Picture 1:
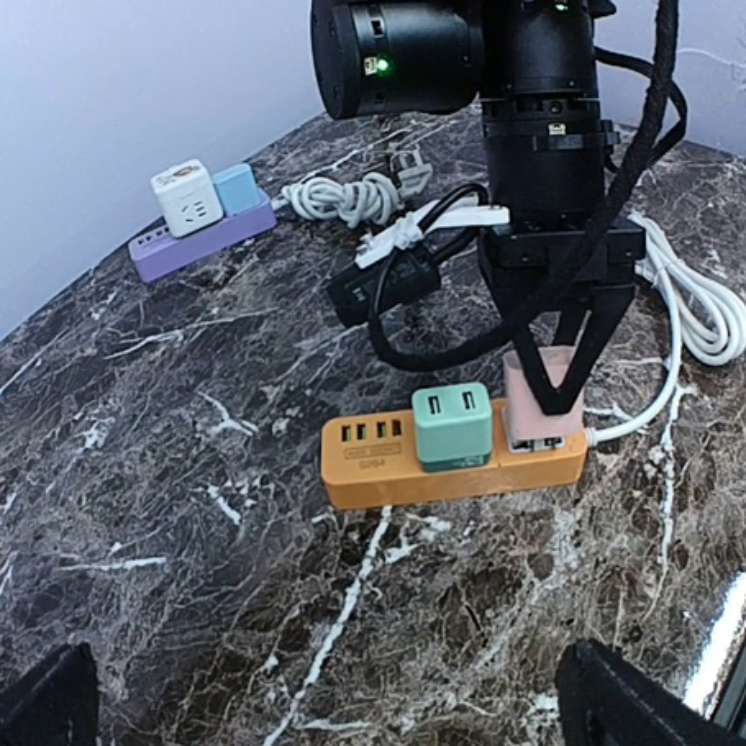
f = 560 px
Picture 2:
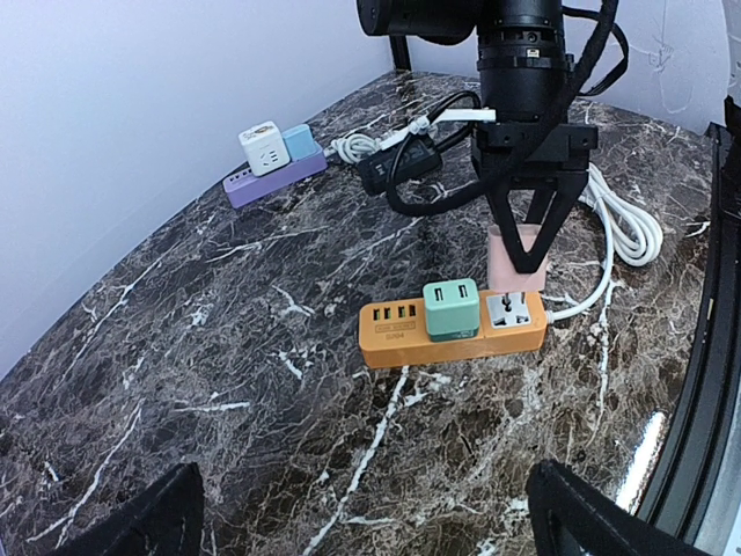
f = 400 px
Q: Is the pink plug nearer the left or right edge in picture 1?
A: right
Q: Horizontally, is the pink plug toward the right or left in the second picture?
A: right
